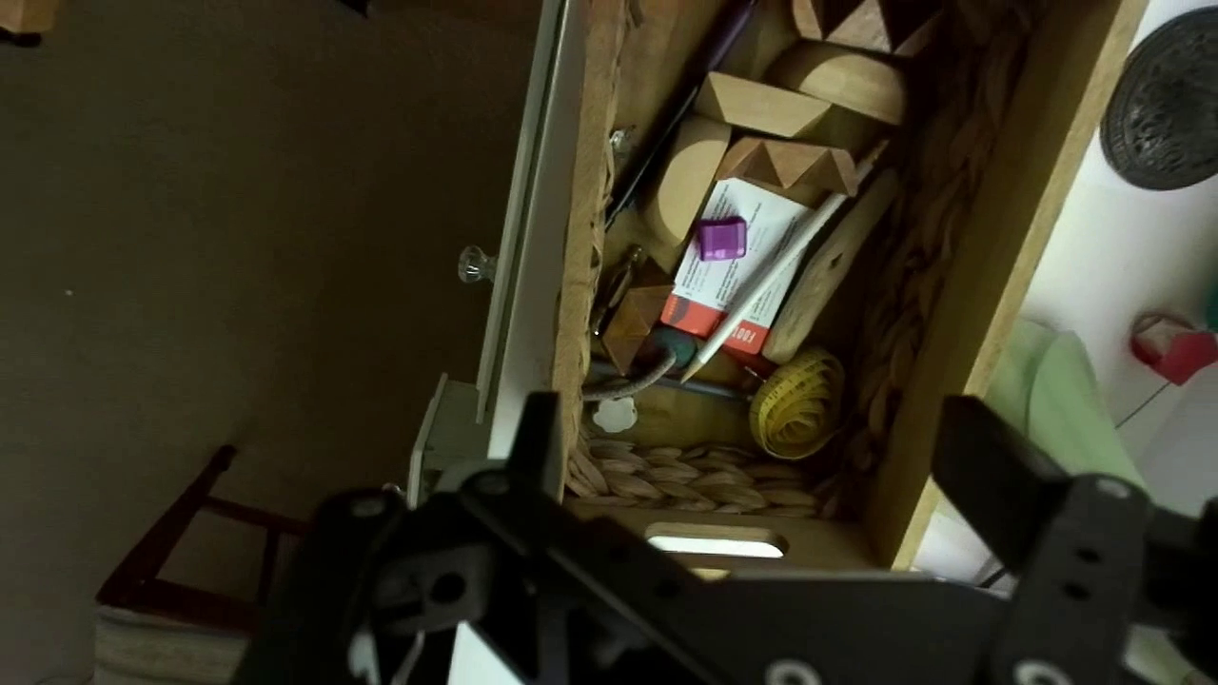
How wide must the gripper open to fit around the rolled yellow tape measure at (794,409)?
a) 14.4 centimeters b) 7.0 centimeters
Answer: b
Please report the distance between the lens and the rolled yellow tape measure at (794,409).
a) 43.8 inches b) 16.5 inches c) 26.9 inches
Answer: b
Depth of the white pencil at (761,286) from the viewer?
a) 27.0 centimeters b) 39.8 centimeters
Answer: b
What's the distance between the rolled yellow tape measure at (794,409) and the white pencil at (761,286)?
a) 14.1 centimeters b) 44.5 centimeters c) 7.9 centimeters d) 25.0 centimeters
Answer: c
